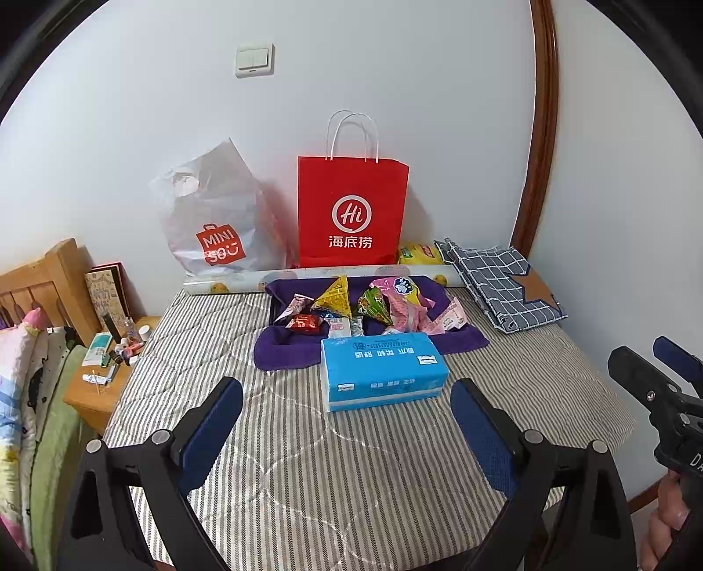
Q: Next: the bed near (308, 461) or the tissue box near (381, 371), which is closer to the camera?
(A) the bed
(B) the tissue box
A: (A)
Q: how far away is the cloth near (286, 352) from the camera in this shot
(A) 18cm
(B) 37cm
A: (B)
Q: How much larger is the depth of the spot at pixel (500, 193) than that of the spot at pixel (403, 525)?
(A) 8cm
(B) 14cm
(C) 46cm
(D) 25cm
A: (C)
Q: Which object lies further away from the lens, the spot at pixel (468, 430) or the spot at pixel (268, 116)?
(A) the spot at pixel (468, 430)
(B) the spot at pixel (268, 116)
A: (B)
